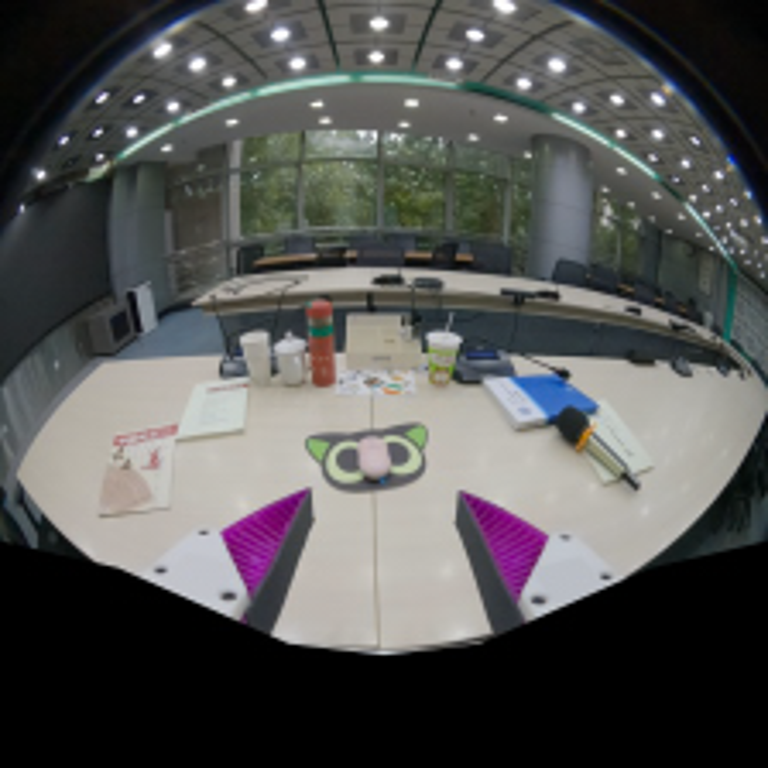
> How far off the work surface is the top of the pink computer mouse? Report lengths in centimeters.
3
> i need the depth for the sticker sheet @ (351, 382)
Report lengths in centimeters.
82
